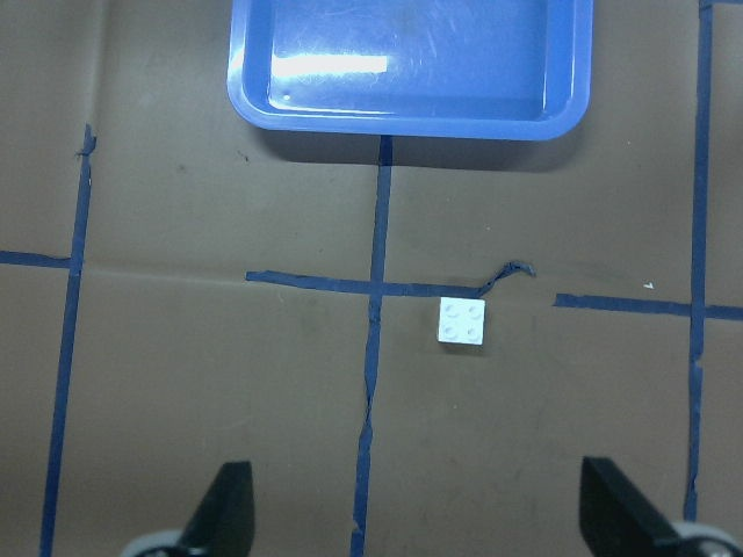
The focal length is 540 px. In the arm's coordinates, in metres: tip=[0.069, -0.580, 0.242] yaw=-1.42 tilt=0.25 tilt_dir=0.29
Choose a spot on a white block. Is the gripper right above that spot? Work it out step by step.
White block: pixel (460, 313)
Spot straight below the gripper: (404, 398)
Gap right in the image: about 0.042 m
Gap up in the image: about 0.061 m
Image right, in the arm's axes = (cos(yaw), sin(yaw)) = (cos(-1.42), sin(-1.42)) = (0.150, -0.989)
Image up, in the arm's axes = (-sin(yaw), cos(yaw)) = (0.989, 0.150)
Move = gap right * image right + gap up * image up = 0.042 * (0.150, -0.989) + 0.061 * (0.989, 0.150) = (0.067, -0.032) m
Goal = tip + move = (0.069, -0.580) + (0.067, -0.032) = (0.136, -0.612) m
Distance to move = sqrt(0.067^2 + (-0.032)^2) = 0.074 m
Lined up (within 0.02 m)? 0.074 >= 0.02, so no
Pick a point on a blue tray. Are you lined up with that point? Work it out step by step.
Blue tray: pixel (447, 69)
Spot straight below the gripper: (404, 398)
Gap right in the image: about 0.042 m
Gap up in the image: about 0.254 m
Image right, in the arm's axes = (cos(yaw), sin(yaw)) = (cos(-1.42), sin(-1.42)) = (0.150, -0.989)
Image up, in the arm's axes = (-sin(yaw), cos(yaw)) = (0.989, 0.150)
Move = gap right * image right + gap up * image up = 0.042 * (0.150, -0.989) + 0.254 * (0.989, 0.150) = (0.258, -0.003) m
Goal = tip + move = (0.069, -0.580) + (0.258, -0.003) = (0.327, -0.583) m
Distance to move = sqrt(0.258^2 + (-0.003)^2) = 0.258 m
Lined up (within 0.02 m)? 0.258 >= 0.02, so no
